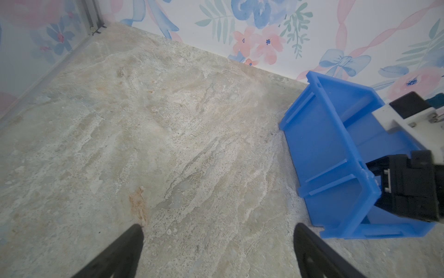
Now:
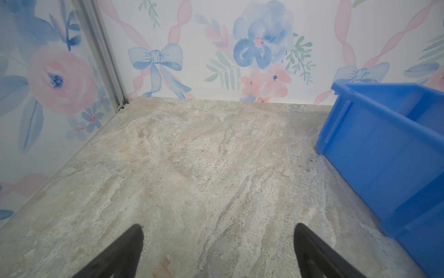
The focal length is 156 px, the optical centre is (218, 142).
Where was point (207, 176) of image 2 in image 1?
[182, 131]
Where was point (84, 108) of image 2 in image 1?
[49, 23]
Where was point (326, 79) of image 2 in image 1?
[314, 58]
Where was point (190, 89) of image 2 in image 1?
[178, 29]
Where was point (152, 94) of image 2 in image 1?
[134, 24]
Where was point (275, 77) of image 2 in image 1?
[268, 41]
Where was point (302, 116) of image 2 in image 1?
[280, 90]
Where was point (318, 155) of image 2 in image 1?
[278, 130]
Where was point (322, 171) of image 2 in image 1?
[277, 144]
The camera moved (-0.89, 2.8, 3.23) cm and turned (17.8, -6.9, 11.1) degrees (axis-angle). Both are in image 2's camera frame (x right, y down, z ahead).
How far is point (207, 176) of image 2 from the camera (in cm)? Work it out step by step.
Same point in image 1: (182, 131)
Lens distortion: small
Corrected for the turn = (182, 131) rotated by (-17.8, 6.9, -11.1) degrees = (204, 185)
Shift in y = 185 - 176 = 9 px, too small to triangulate
Depth ≈ 25.2 cm
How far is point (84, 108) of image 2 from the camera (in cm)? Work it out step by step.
Same point in image 1: (49, 23)
Lens distortion: small, but non-square pixels can throw off triangulation
Depth ≈ 37.0 cm
